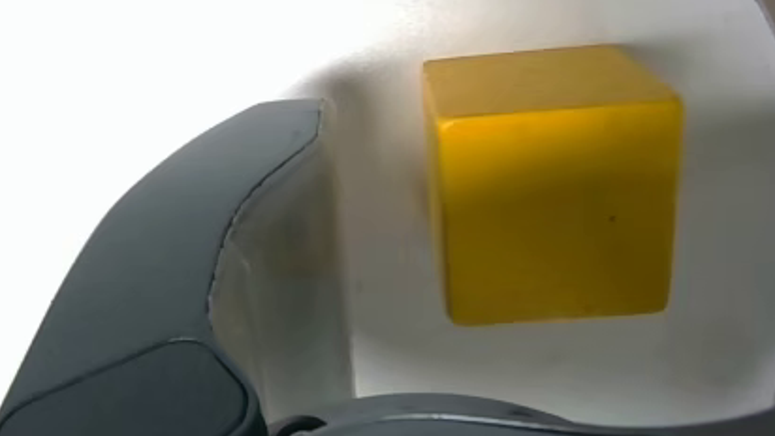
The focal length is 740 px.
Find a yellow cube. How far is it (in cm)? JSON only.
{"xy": [552, 143], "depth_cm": 12.0}
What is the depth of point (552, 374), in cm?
18.5
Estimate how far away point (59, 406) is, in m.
0.070
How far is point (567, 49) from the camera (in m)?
0.151
